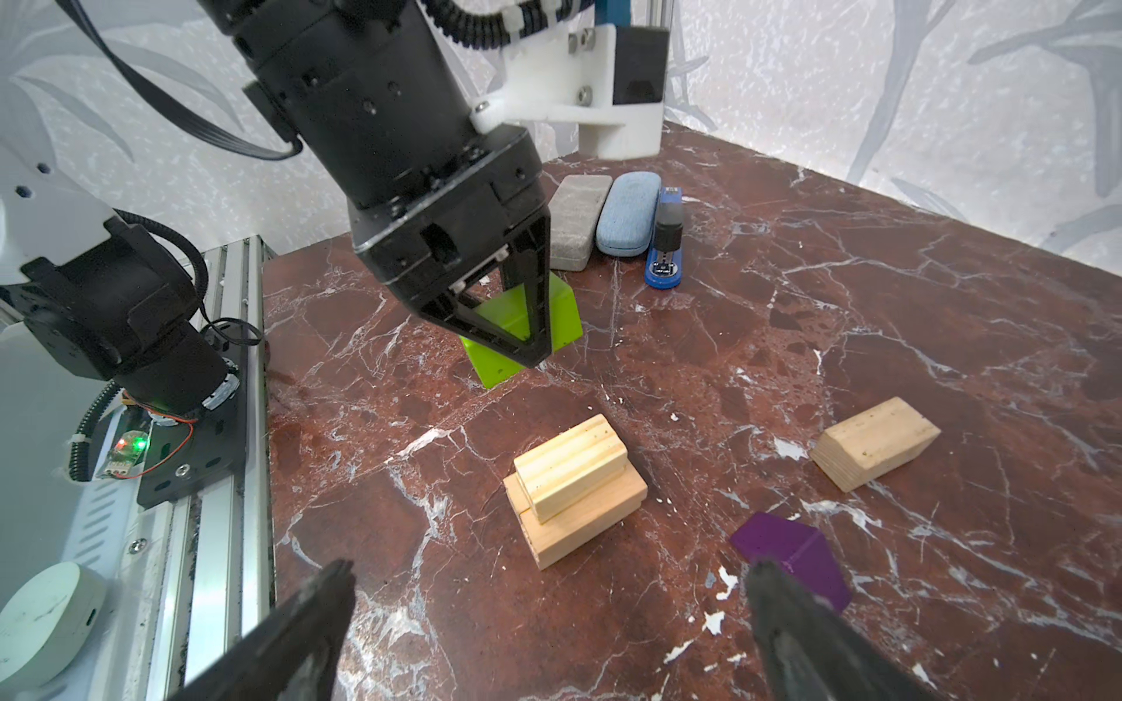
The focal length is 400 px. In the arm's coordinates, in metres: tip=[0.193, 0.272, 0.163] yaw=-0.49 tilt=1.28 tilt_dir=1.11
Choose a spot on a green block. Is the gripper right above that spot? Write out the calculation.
Green block: pixel (516, 316)
Going straight down, the gripper lands at: (574, 695)
Offset right in the image ≈ -0.016 m
Offset up in the image ≈ 0.121 m
Image right, in the arm's axes = (cos(yaw), sin(yaw)) = (cos(-0.49), sin(-0.49)) = (0.882, -0.471)
Image up, in the arm's axes = (-sin(yaw), cos(yaw)) = (0.471, 0.882)
Move = offset right × image right + offset up × image up = -0.016 × (0.882, -0.471) + 0.121 × (0.471, 0.882) = (0.043, 0.114) m
New position = tip + move = (0.193, 0.272) + (0.043, 0.114) = (0.236, 0.386) m
Length of the move = √(0.043² + 0.114²) = 0.122 m
Lined up (within 0.02 m)? 0.122 ≥ 0.02, so no
